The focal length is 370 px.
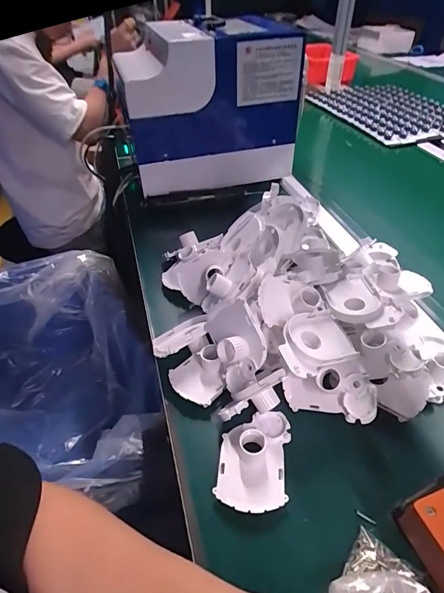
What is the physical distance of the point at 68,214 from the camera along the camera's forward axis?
1015mm

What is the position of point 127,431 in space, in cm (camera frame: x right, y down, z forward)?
(-14.4, 20.6, 57.2)

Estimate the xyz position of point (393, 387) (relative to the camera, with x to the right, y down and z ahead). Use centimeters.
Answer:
(19.1, 10.1, 41.4)

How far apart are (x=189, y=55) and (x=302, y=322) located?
0.471 m

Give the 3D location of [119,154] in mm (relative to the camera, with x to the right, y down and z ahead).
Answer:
(-245, -340, 895)

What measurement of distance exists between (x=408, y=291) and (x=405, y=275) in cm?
3.3

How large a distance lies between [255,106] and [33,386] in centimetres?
76.2

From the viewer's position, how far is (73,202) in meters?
1.014

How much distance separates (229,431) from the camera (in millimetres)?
407

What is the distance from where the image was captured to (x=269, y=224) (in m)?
0.540

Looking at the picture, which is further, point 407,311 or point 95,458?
point 95,458

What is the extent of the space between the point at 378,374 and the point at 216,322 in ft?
0.630

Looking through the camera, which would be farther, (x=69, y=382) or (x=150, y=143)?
(x=69, y=382)

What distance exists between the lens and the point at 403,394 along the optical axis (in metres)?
0.409

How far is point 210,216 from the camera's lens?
29.77 inches

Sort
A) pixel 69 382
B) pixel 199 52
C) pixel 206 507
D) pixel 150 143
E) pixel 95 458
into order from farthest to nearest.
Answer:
pixel 69 382 > pixel 150 143 > pixel 199 52 > pixel 95 458 > pixel 206 507

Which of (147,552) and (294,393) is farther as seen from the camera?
(294,393)

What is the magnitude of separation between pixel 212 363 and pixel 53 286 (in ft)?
1.579

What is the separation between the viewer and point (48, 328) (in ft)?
3.024

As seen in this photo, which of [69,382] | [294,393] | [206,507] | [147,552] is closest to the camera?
[147,552]

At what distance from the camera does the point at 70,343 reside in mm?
921

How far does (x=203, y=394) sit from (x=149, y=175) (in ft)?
1.522

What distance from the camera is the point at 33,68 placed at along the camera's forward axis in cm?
70.6
